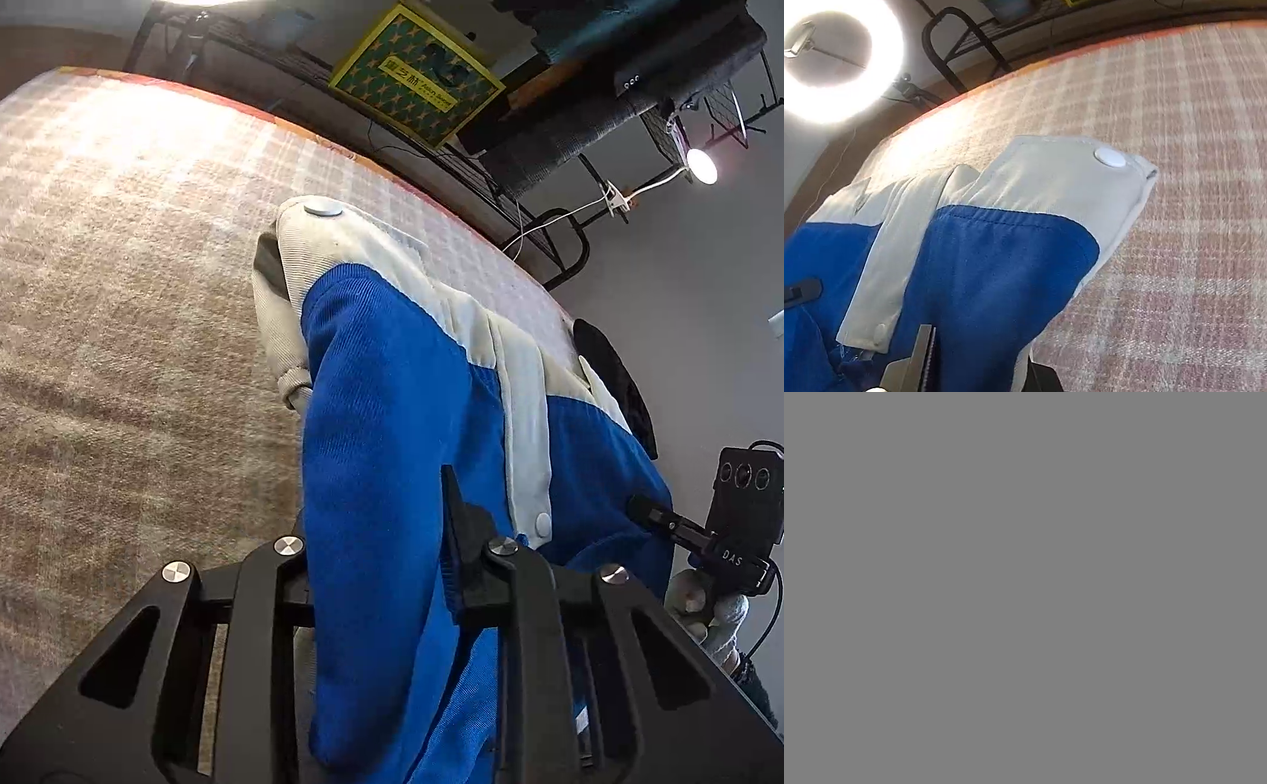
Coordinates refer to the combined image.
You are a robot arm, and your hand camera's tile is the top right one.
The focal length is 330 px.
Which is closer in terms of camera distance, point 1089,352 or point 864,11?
point 1089,352

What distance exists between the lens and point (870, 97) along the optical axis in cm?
54.3

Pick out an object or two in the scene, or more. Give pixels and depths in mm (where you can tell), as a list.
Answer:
- plaid blanket (1231,199): 182 mm
- ring light (829,51)

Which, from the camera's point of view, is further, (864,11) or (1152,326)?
(864,11)

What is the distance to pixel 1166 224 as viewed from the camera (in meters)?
0.191

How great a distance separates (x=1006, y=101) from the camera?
43.8 centimetres

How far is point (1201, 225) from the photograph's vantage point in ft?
0.588

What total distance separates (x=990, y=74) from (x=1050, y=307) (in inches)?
51.21

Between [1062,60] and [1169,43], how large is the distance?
153 millimetres

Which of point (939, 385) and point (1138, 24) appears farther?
point (1138, 24)

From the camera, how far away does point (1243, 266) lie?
153 mm

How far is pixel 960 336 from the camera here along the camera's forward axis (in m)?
0.097

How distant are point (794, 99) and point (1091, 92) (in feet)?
1.627

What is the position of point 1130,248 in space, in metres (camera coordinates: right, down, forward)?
(0.064, 0.030, 0.193)

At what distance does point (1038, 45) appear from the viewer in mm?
1228

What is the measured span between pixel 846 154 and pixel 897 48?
5.811ft

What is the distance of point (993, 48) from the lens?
1196mm

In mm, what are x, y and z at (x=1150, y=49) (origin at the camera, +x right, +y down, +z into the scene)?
(152, -177, 347)
